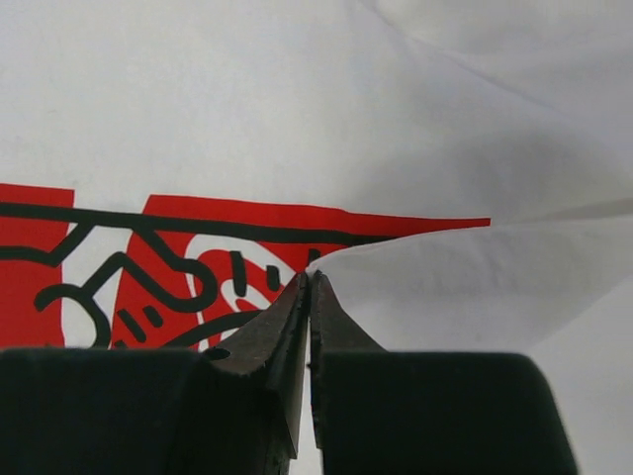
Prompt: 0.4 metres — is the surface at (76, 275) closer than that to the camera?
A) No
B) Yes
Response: B)

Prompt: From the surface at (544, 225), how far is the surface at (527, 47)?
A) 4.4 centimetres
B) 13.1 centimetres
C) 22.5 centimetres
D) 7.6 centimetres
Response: D)

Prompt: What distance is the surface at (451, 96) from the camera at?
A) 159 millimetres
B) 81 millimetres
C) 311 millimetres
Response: A)

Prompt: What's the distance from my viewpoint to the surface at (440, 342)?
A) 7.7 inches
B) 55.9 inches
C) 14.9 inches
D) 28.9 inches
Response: A)

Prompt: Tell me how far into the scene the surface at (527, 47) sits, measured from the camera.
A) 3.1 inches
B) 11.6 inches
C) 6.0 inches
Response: C)

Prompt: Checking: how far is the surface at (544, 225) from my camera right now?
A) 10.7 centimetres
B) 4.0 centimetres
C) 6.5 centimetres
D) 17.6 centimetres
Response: D)

